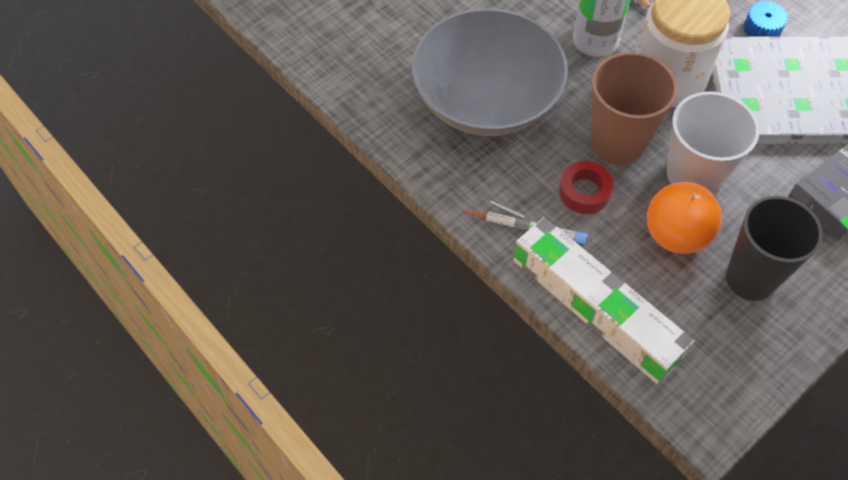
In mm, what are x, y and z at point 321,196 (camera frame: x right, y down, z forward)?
(-186, -79, 1704)

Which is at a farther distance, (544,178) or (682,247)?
(544,178)

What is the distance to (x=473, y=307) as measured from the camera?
1591 millimetres

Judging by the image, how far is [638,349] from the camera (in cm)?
86.4

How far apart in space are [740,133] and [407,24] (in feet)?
1.31

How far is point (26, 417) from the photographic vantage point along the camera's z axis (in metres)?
1.50

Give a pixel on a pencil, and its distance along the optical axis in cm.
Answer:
(524, 224), 95.7 cm

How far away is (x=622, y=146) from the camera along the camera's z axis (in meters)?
0.97

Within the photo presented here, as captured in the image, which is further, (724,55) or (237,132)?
(237,132)

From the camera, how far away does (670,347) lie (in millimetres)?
855

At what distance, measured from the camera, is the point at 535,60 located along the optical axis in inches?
41.16

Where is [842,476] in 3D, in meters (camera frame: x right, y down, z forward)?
(0.643, 0.363, 1.445)

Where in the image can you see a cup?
[631,95]

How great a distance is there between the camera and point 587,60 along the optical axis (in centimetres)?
107.8

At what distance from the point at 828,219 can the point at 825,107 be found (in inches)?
5.66

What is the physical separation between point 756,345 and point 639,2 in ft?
1.45

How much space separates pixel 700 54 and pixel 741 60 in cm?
11.8

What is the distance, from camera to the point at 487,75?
3.486 ft

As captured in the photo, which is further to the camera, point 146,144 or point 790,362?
point 146,144
